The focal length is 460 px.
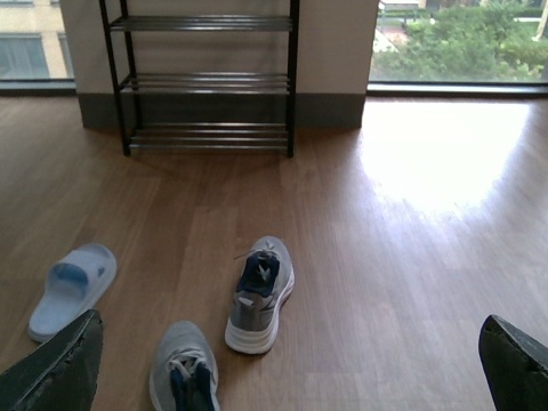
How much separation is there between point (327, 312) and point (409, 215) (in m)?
0.40

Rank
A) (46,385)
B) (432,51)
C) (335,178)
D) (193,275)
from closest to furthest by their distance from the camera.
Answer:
1. (46,385)
2. (193,275)
3. (335,178)
4. (432,51)

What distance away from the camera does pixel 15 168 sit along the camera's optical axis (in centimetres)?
121.2

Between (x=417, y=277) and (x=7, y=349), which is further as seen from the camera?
(x=417, y=277)

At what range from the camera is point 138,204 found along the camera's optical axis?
107.5 centimetres

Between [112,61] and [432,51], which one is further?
[432,51]

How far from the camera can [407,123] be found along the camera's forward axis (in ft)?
5.13

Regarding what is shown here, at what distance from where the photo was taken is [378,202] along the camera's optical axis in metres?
1.12

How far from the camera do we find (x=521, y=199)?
1154 mm

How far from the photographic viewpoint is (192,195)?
1.12 m

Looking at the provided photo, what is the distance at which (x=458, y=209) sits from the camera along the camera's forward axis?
3.620 ft

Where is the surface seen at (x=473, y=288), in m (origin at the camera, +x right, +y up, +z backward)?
(0.374, -0.156, -0.862)

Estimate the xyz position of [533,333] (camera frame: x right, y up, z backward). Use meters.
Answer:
(0.435, -0.216, -0.766)

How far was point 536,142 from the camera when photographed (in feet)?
4.78

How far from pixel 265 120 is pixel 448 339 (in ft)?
3.04

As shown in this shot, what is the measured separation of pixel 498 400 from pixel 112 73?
138.4 cm

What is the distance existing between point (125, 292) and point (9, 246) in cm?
30.6

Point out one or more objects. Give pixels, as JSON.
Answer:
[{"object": "sneakers", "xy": [192, 408]}]
